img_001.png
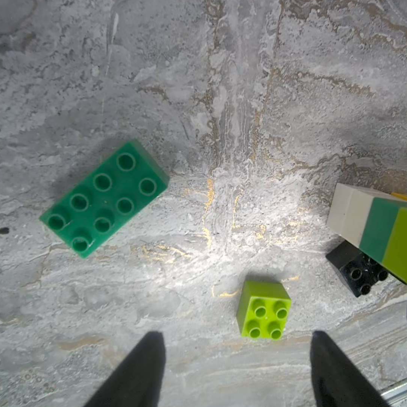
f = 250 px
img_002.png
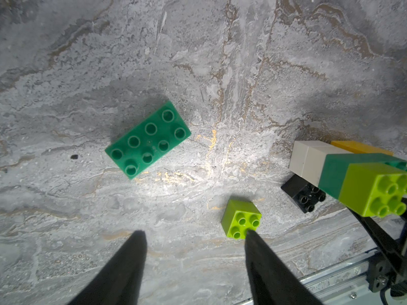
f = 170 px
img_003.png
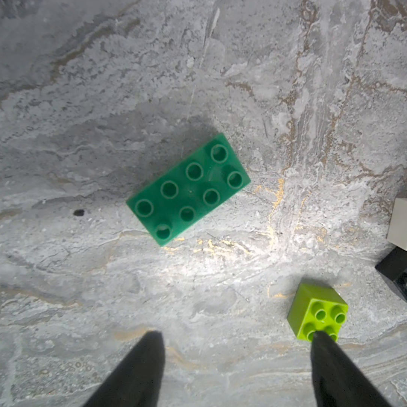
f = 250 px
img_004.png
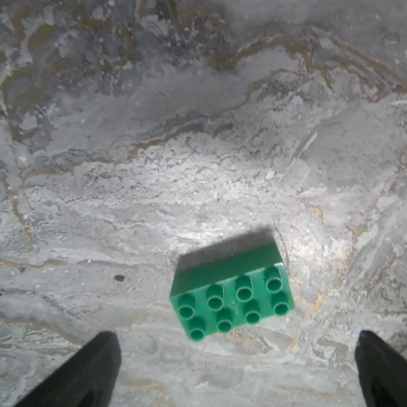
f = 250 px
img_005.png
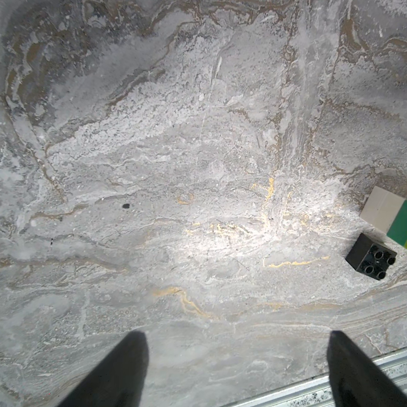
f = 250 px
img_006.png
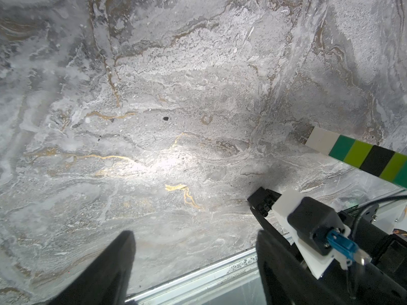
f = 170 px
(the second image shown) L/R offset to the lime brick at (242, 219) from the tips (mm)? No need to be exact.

47 mm to the right

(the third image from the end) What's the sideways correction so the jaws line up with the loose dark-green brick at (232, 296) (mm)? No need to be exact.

3 mm to the left

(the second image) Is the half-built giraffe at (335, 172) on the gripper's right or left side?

right

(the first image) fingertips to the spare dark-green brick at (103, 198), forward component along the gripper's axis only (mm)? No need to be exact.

63 mm

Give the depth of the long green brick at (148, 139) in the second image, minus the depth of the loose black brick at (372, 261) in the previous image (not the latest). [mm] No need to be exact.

-107 mm

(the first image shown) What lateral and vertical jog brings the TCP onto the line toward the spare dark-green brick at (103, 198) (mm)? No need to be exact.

73 mm to the left, 28 mm up

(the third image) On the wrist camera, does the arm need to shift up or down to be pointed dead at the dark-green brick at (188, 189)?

up

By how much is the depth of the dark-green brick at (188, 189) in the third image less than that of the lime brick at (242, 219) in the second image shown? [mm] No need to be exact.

34 mm

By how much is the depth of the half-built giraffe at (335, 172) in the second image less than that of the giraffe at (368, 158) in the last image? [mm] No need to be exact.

66 mm

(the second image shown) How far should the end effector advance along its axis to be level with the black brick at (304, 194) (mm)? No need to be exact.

80 mm

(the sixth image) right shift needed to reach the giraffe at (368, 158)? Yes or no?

yes

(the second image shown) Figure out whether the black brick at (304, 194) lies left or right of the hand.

right

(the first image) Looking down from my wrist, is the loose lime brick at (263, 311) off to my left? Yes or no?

no

